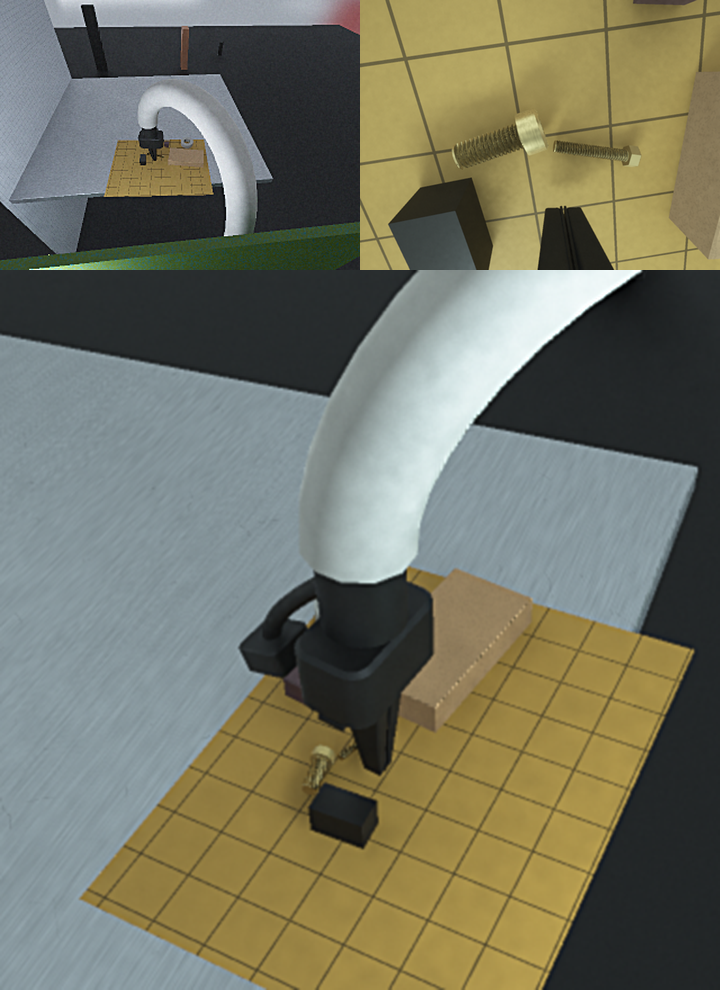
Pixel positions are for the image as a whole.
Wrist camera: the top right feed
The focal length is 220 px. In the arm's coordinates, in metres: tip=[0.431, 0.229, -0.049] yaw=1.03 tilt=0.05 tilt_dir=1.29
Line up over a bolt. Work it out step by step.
Bolt: at (624, 155)
Where the gripper would land: (559, 203)
Offset right in the picture ≈ 0.030 m
Offset up in the picture ≈ 0.028 m
Picture right, in the arm's axes = (cos(yaw), sin(yaw)) = (cos(1.03), sin(1.03)) = (0.515, 0.857)
Picture up, in the arm's axes = (-sin(yaw), cos(yaw)) = (-0.857, 0.515)
Move = offset right * picture right + offset up * picture up = 0.030 * (0.515, 0.857) + 0.028 * (-0.857, 0.515) = (-0.009, 0.040) m
New position = tip + move = (0.431, 0.229) + (-0.009, 0.040) = (0.422, 0.269) m
Length of the move = sqrt((-0.009)^2 + 0.040^2) = 0.041 m
Already lined up (within 0.02 m)? 0.041 >= 0.02, so no
